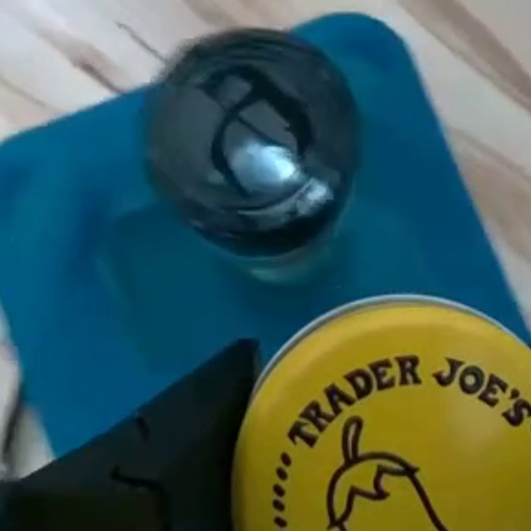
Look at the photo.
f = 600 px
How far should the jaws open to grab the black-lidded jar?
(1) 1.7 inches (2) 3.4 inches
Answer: 1
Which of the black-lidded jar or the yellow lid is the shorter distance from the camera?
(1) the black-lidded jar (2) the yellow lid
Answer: 2
